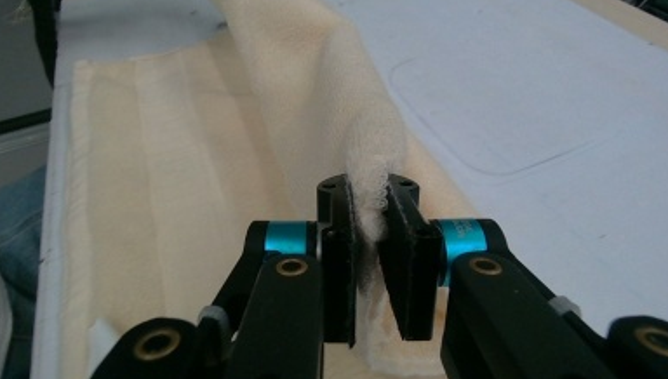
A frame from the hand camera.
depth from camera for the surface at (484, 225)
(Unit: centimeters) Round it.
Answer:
About 8 centimeters.
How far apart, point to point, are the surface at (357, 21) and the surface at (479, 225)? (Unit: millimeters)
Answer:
It comes to 351 millimeters.
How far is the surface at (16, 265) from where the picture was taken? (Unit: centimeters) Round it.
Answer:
32 centimeters or so.
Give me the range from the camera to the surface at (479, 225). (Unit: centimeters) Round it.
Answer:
I'd say 8 centimeters.
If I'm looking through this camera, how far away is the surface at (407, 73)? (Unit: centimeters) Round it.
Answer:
The surface at (407, 73) sits about 32 centimeters away.
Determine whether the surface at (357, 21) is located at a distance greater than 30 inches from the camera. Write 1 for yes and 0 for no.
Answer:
0
